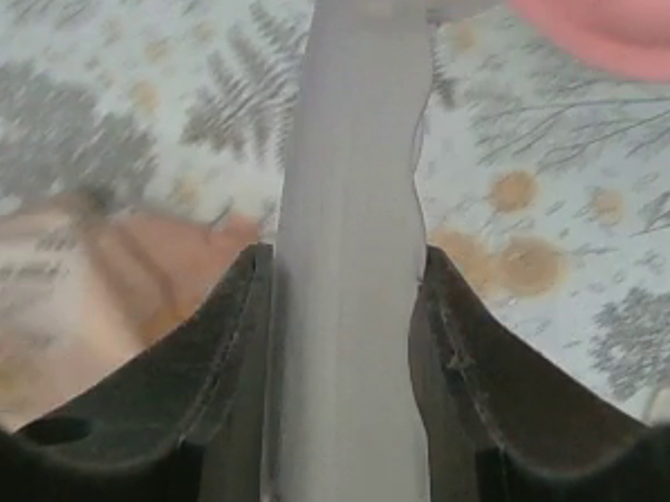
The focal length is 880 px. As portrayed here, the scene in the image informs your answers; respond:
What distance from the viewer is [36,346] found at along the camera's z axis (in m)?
0.38

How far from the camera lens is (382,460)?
12.1 cm

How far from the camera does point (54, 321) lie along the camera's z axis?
0.39m

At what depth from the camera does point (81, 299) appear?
40.2 centimetres

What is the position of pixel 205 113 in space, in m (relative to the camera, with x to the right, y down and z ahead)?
(-0.071, -0.076, 0.481)

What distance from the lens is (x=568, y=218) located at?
1.403 feet

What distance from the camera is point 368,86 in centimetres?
14.3

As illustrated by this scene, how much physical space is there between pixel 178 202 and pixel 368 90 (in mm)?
369

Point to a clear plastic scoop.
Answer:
[391,10]

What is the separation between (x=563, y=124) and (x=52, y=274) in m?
0.25

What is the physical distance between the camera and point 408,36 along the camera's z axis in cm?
14.8

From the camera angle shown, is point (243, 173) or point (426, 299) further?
point (243, 173)

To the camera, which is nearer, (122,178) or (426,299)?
(426,299)

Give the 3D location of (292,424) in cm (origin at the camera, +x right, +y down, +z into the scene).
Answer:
(-0.6, 2.3, 12.0)

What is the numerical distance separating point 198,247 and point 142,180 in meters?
0.06

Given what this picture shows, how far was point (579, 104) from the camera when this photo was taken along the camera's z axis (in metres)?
0.41
